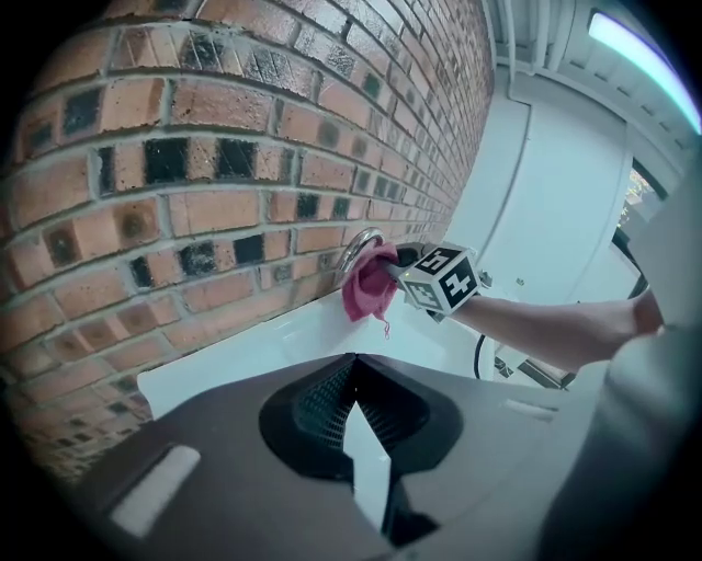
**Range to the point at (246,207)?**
18.0 cm.

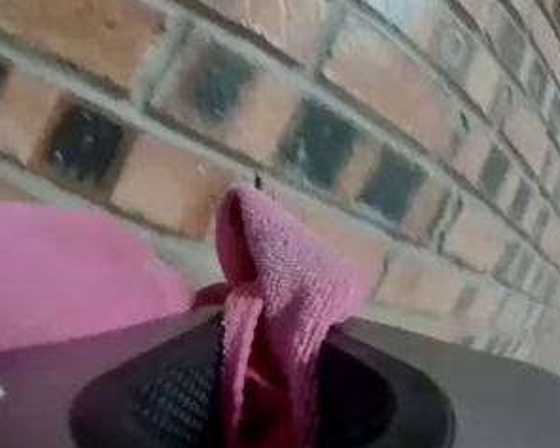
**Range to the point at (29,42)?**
9.4 cm.

